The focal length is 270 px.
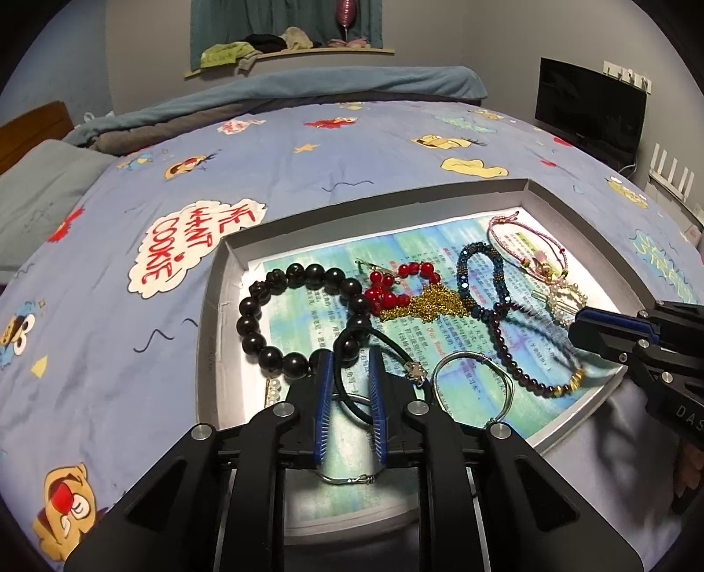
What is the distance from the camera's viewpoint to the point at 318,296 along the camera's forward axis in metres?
0.178

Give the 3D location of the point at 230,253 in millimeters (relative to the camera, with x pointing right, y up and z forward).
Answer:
(-90, 28, 186)

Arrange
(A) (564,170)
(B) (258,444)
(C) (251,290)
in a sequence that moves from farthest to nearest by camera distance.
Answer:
(A) (564,170) > (C) (251,290) > (B) (258,444)

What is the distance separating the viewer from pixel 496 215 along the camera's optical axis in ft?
0.746

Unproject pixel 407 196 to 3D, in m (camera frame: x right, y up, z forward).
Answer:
(0.044, 0.075, 0.205)

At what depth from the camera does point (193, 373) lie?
0.137 meters

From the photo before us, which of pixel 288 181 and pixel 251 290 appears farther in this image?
pixel 288 181

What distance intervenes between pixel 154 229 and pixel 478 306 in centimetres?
34.2

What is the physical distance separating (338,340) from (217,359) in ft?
0.220

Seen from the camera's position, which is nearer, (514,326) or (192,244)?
(514,326)

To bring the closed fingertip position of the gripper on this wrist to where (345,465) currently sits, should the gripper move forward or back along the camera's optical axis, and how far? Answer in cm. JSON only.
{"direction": "back", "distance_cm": 2.5}

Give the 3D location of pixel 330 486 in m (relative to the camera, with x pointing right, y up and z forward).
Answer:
(-0.010, -0.088, 0.098)

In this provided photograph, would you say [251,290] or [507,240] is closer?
[251,290]

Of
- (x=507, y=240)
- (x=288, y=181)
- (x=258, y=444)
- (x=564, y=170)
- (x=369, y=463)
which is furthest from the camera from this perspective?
(x=564, y=170)

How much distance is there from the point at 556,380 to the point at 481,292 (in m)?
0.080

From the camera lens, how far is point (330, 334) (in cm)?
15.7

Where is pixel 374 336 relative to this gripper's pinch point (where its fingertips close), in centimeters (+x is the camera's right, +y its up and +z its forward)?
(1.3, 0.9, 2.0)

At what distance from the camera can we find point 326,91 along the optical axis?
804mm

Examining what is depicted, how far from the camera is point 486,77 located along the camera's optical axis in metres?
1.443

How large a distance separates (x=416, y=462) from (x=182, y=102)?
1166 millimetres

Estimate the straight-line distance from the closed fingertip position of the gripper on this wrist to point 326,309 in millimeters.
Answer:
49

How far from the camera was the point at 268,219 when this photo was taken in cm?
24.7

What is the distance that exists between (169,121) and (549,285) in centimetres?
112.3

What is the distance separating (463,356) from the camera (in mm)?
141

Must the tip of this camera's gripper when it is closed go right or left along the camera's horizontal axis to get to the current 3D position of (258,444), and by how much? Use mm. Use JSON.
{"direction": "left", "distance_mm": 25}

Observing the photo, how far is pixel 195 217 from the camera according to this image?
261 mm

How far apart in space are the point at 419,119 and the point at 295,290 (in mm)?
628
